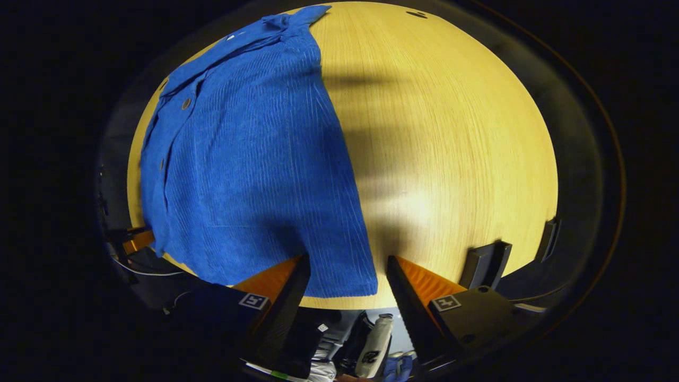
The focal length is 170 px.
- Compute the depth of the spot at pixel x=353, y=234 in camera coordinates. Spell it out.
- one hundred thirty-nine millimetres
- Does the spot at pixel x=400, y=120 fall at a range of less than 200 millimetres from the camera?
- yes
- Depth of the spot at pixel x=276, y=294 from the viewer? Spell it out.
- eighty-one millimetres
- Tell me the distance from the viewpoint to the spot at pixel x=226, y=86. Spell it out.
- one hundred thirty-six millimetres
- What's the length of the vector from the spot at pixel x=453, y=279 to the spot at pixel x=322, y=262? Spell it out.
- one hundred forty-one millimetres
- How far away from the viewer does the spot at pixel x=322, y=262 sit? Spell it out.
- one hundred forty-two millimetres
